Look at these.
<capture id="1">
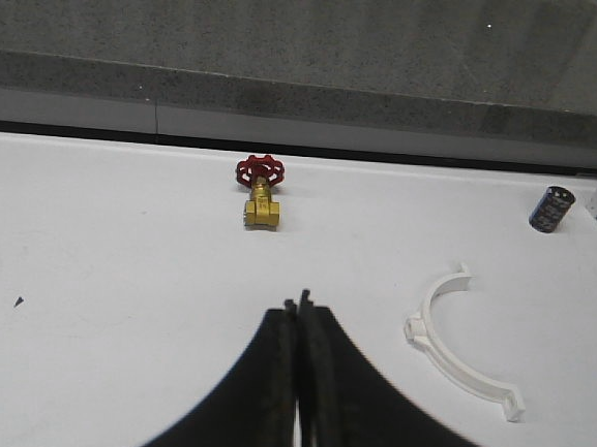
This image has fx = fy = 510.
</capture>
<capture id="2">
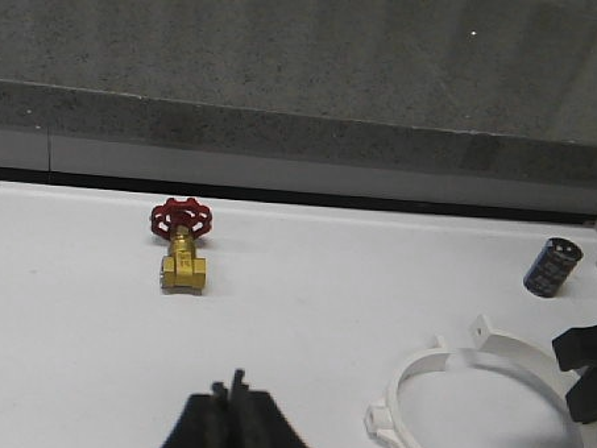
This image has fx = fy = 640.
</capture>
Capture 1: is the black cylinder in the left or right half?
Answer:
right
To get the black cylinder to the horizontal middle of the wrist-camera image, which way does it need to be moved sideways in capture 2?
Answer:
left
